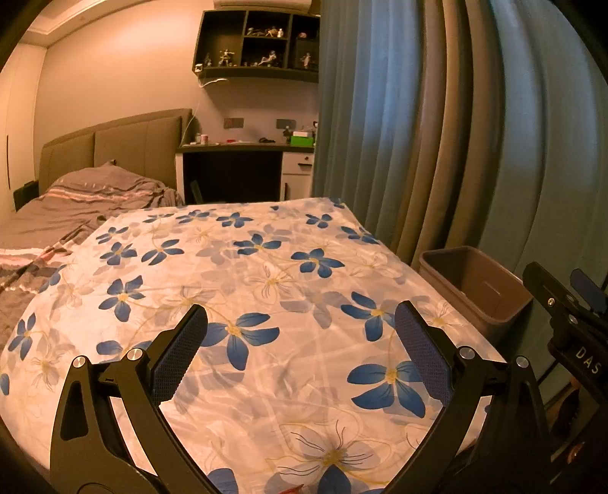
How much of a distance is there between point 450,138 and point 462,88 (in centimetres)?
14.2

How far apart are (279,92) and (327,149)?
3.192 ft

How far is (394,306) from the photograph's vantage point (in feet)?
1.131

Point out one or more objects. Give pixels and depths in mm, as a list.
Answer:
- floral sheet [247,285]: 366 mm

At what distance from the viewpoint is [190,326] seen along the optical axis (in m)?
0.089

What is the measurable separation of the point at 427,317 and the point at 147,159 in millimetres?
1952

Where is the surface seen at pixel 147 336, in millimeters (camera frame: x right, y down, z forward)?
(-201, 123, 235)

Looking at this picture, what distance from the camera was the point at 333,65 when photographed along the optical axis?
1083 millimetres

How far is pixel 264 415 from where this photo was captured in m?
0.175

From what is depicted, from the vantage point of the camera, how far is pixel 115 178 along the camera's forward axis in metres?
1.264

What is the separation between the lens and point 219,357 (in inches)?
9.19

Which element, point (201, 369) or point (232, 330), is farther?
point (232, 330)

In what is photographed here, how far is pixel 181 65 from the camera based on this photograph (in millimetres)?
1372

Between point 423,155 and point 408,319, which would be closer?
point 408,319

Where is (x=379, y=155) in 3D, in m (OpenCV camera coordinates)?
(0.283, -0.311, 0.757)

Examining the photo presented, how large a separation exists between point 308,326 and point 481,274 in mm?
478

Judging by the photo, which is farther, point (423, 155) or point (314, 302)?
point (423, 155)

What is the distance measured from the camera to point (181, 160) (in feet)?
4.310
